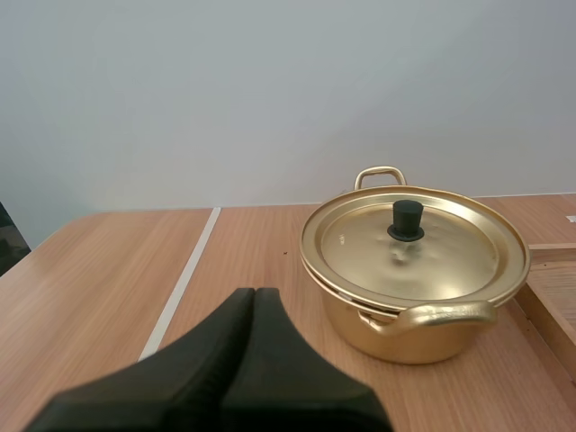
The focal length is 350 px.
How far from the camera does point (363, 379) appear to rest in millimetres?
251

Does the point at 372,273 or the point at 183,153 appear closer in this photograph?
the point at 372,273

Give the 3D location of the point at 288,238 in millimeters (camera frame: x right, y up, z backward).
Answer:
(-7, -28, -422)

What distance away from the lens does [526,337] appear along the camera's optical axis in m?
0.272

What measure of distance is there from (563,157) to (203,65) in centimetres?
46.0

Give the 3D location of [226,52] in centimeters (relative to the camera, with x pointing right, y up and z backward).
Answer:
(-7.7, 18.5, -39.5)

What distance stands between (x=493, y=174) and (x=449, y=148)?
2.89 inches

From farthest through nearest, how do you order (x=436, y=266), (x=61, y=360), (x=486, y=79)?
(x=486, y=79), (x=61, y=360), (x=436, y=266)

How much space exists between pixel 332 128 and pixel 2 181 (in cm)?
47.6

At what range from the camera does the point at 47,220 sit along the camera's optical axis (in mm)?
535

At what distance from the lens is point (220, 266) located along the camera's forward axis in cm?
38.1

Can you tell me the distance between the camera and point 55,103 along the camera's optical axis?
436 mm

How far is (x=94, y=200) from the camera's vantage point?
1.673 feet

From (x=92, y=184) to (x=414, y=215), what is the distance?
44.9cm

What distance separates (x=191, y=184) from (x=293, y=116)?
17.3cm

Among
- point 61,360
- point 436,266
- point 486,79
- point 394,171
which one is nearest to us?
point 436,266

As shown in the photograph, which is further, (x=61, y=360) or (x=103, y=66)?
(x=103, y=66)

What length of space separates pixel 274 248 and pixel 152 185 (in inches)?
8.42

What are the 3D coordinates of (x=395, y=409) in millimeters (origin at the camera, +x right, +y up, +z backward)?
(67, -129, -230)

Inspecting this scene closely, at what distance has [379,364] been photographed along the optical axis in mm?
260

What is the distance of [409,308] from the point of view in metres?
0.199

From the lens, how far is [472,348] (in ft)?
0.872

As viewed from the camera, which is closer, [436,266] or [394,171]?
[436,266]
